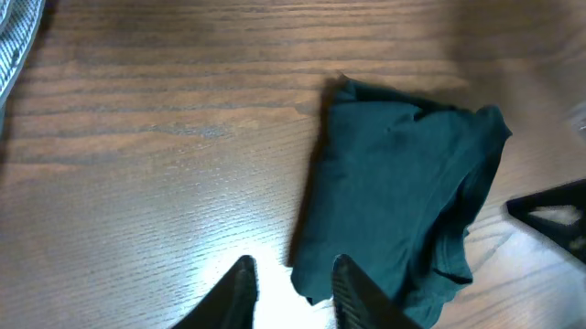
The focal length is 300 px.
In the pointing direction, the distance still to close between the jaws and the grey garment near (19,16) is 0.112 metres.
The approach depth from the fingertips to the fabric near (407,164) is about 0.151 metres.
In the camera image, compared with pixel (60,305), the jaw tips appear higher.
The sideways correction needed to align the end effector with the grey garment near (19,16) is 0.152 metres left.
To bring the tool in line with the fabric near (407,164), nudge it right.
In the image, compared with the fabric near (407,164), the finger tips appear lower.
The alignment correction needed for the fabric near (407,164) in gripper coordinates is 0.094 metres right and 0.035 metres down.
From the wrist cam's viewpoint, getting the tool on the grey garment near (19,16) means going up.
